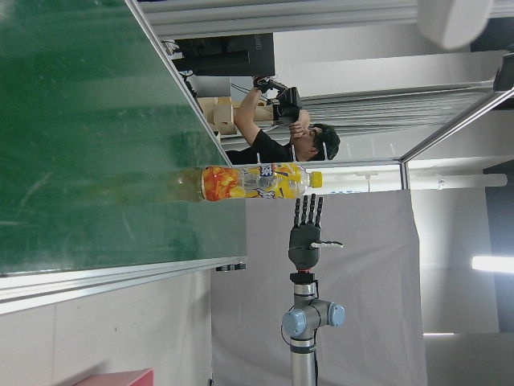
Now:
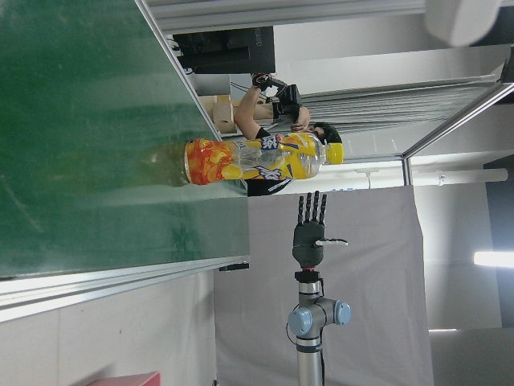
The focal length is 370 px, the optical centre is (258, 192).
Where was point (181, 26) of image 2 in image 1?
[181, 31]
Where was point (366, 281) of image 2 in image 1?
[362, 283]
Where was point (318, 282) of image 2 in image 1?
[313, 284]
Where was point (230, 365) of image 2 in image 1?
[226, 365]
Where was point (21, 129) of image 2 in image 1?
[18, 136]
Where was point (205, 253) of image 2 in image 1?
[201, 253]
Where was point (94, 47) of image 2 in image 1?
[90, 56]
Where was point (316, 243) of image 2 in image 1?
[312, 245]
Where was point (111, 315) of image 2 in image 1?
[106, 313]
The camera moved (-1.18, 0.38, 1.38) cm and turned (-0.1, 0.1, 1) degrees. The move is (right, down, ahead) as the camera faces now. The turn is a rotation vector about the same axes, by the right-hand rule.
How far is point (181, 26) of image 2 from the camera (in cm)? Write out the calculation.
Same point in image 1: (181, 31)
Lens distortion: small
Without the rotation = (181, 31) rotated by (0.1, -0.1, -1) degrees = (177, 32)
Shift in y = 32 − 26 = 6 px, too small to triangulate
Depth by eye ≈ 58.3 cm
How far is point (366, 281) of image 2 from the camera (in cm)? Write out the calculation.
Same point in image 1: (362, 283)
Lens distortion: small
Without the rotation = (362, 283) rotated by (0.1, -0.1, -1) degrees = (363, 280)
Shift in x = 363 − 366 = -3 px, too small to triangulate
Depth by eye ≈ 162.8 cm
